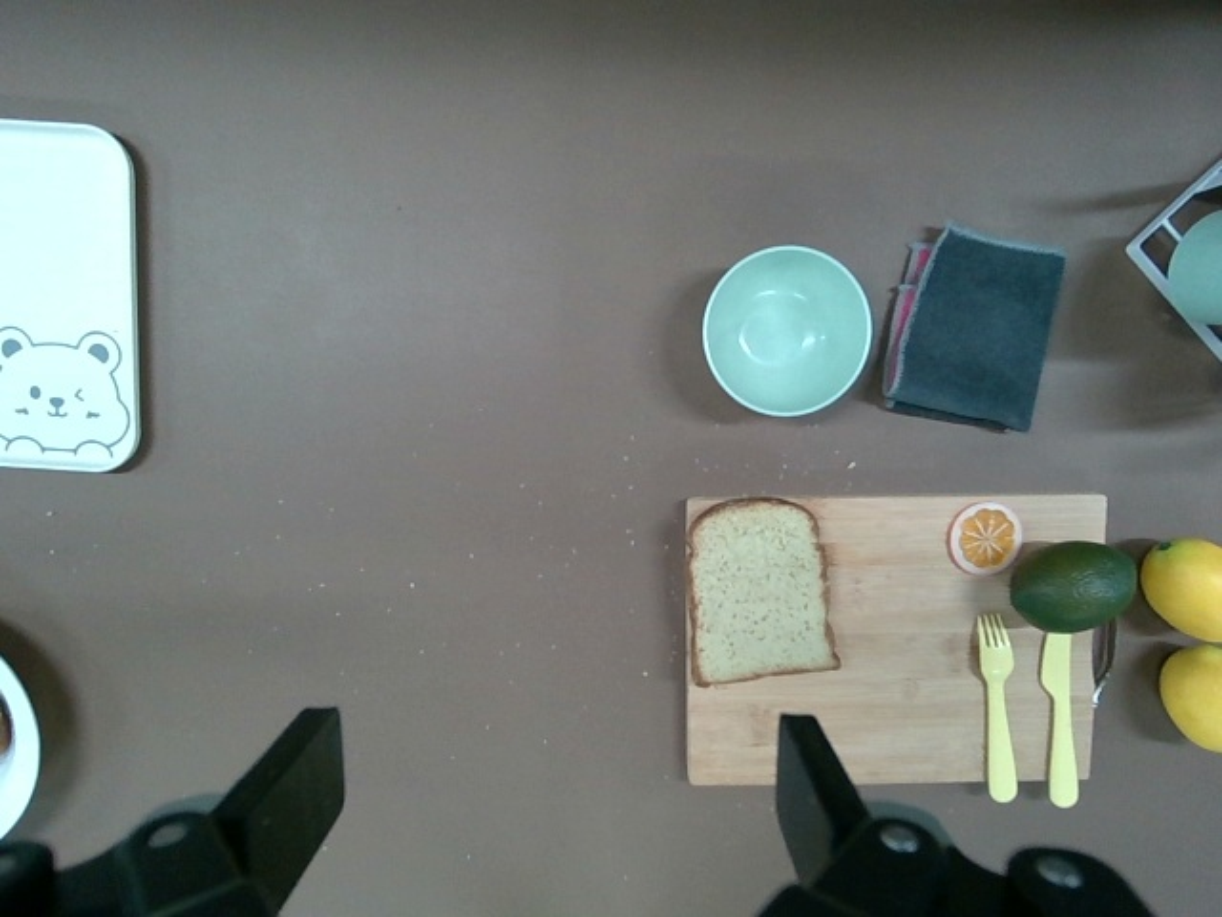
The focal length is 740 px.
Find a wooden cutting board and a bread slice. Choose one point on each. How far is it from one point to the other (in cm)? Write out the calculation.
Wooden cutting board: pixel (902, 705), depth ≈ 59.1 cm
Bread slice: pixel (757, 577), depth ≈ 58.0 cm
Gap across the image ≈ 15.9 cm
Depth gap = 59.1 - 58.0 = 1.1 cm
Straight-line distance = √(gap across the image² + depth gap²) = √(15.9² + 1.1²) = 15.9 cm
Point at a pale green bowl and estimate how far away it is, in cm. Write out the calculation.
Location: (787, 316)
Opposite edges: (703, 331), (871, 331)
Size in pixels = 871 - 703 = 168 px
Real size ≈ 11.8 cm
Distance = focal length · real size / size in pixels = 740 · 11.8 / 168 = 52.0 cm
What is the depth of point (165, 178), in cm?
57.0
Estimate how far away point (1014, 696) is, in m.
0.587
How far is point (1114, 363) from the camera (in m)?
0.571
